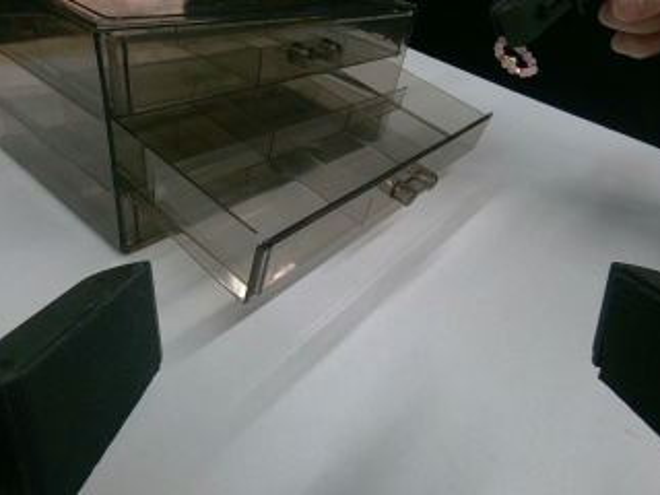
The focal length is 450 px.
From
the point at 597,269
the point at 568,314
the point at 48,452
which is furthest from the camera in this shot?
the point at 597,269

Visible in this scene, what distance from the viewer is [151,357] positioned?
8.5cm

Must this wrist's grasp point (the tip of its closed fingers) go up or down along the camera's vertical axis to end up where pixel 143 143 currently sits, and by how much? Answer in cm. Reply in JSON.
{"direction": "up", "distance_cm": 5.1}

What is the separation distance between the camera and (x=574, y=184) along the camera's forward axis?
1.282 feet

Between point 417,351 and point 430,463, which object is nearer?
point 430,463

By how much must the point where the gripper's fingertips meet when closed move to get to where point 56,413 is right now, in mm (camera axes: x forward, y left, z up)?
(-52, 49, -15)

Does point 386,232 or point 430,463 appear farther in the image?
point 386,232

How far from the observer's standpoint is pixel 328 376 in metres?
0.19

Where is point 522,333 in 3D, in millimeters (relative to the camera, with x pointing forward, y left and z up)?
(236, -103, -46)

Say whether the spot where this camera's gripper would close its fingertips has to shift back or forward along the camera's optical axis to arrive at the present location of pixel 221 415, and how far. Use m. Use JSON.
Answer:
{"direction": "forward", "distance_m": 0.057}

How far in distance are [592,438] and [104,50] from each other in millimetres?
253

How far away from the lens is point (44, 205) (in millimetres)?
239

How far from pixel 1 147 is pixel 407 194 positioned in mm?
240

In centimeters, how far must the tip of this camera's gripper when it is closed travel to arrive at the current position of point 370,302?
12.1

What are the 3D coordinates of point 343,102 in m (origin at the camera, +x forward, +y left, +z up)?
(0.302, -0.009, 0.098)

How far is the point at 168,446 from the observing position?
0.519 ft

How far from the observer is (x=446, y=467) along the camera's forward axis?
6.75 inches

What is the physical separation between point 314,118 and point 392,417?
0.19m

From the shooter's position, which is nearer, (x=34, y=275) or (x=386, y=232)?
(x=34, y=275)

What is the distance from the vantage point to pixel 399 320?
226mm

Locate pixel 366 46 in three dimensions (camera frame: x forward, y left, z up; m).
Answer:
(0.288, -0.024, 0.130)

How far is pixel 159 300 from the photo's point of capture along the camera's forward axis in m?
0.21

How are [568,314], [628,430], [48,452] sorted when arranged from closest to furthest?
[48,452], [628,430], [568,314]

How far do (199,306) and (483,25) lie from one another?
662mm

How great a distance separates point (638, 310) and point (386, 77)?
293 millimetres

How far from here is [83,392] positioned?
0.07m

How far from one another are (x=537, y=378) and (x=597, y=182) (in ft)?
0.88
